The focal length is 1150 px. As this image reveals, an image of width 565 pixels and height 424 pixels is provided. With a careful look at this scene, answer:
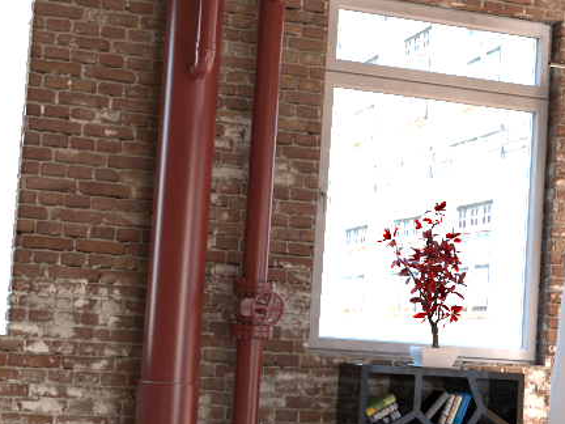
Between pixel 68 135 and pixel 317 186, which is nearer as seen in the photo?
pixel 68 135

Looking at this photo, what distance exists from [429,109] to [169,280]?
1.73 meters

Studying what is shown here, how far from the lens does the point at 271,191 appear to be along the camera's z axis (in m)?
5.30

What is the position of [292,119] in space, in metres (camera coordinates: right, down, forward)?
(0.05, -0.44, 5.61)

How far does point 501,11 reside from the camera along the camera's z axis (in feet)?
19.7

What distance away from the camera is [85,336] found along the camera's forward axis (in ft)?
17.1

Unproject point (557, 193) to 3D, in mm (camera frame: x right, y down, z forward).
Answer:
(1431, -97, 6015)

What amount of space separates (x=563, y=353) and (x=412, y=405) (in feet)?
3.48

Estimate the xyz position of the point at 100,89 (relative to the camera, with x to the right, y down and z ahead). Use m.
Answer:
(-0.84, -0.56, 5.33)

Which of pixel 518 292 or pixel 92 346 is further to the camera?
pixel 518 292

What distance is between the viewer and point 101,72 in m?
5.34

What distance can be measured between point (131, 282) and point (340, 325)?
1085mm

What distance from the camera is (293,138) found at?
220 inches

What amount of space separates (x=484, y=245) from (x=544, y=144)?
636 mm

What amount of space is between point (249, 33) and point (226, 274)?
1.16 m

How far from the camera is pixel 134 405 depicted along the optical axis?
17.2ft

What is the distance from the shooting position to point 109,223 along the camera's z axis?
529 cm

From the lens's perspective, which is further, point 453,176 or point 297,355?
point 453,176

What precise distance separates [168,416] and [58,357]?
60cm

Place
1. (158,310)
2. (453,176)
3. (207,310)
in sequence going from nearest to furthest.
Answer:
(158,310)
(207,310)
(453,176)

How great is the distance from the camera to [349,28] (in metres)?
5.84

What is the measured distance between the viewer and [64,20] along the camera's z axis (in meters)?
5.31

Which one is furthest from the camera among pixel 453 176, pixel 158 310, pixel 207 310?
pixel 453 176
